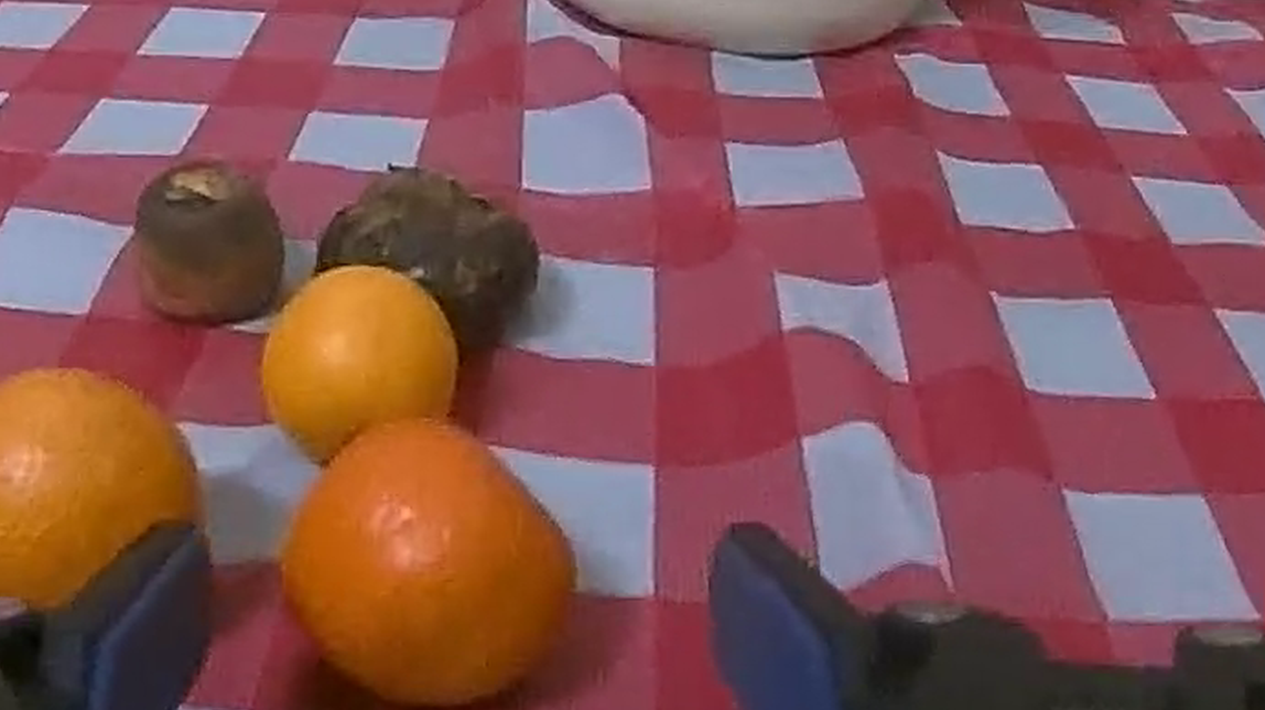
1. Is the orange seen at 431,575 broader than 8cm? True or false?
false
2. Does the orange seen at 431,575 need moving right or left to be centred horizontally in the frame?
right
